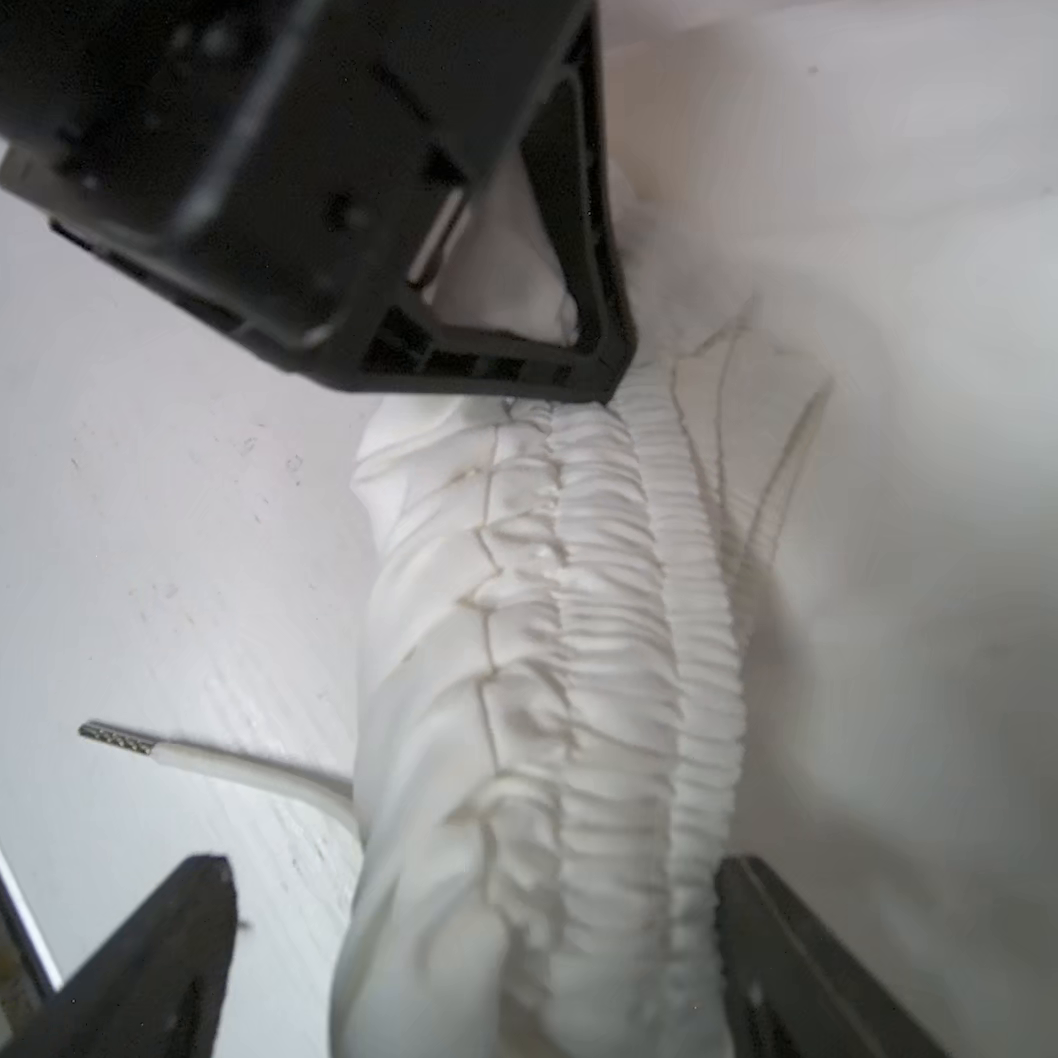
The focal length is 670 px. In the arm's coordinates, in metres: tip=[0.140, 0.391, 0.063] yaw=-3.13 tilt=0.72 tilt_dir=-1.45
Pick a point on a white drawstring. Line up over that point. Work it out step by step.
White drawstring: at (231, 771)
Going straight down, the gripper lands at: (467, 891)
Error right in the picture ≈ -0.059 m
Error up in the picture ≈ 0.009 m
Picture right, in the arm's axes = (cos(yaw), sin(yaw)) = (cos(-3.13), sin(-3.13)) = (-1.000, -0.012)
Picture up, in the arm's axes = (-sin(yaw), cos(yaw)) = (0.012, -1.000)
Move = error right * picture right + error up * picture up = -0.059 * (-1.000, -0.012) + 0.009 * (0.012, -1.000) = (0.059, -0.008) m
Goal = tip + move = (0.140, 0.391) + (0.059, -0.008) = (0.199, 0.383) m
Length of the move = sqrt(0.059^2 + (-0.008)^2) = 0.060 m
Lined up already (within 0.02 m)? 0.060 >= 0.02, so no
